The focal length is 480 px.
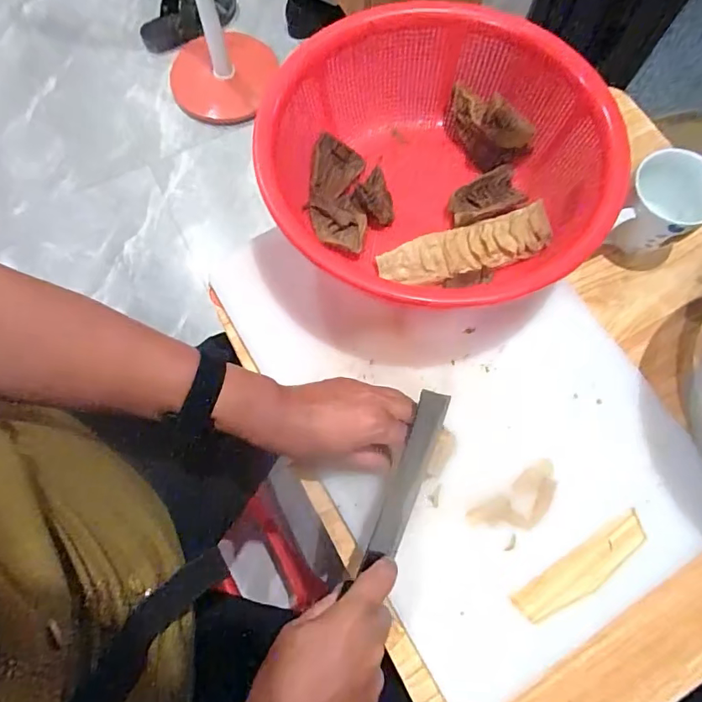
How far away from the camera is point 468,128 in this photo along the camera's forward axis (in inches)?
20.93

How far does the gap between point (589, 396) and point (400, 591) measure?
25.7cm

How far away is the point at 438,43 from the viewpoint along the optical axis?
19.59 inches

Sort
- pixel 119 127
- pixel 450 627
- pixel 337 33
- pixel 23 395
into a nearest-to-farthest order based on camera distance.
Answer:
1. pixel 23 395
2. pixel 450 627
3. pixel 337 33
4. pixel 119 127

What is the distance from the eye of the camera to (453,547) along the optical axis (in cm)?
43.5

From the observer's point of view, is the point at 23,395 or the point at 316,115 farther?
the point at 316,115

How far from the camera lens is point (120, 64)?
49.99 inches

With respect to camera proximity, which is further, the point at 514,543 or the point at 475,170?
the point at 475,170

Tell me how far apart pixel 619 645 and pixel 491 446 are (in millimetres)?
199

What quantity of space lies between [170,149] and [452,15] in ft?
3.00

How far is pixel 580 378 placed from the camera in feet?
1.57

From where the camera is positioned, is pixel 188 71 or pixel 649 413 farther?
pixel 188 71

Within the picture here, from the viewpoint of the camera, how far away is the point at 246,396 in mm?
368

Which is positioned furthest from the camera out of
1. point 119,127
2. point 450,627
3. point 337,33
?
point 119,127

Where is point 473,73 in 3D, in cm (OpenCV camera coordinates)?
(13.1, -29.7, 51.8)

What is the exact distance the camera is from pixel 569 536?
1.439 feet

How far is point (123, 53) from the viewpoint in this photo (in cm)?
128.7

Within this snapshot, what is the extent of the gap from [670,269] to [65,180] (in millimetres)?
1340

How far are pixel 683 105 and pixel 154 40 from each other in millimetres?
1471

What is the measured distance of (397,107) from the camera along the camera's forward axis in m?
0.54

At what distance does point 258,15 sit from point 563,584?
1759 millimetres

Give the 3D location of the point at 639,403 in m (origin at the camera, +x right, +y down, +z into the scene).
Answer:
(0.285, 0.052, 0.480)

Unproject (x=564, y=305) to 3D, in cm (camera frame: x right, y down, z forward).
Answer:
(22.2, -4.8, 50.4)
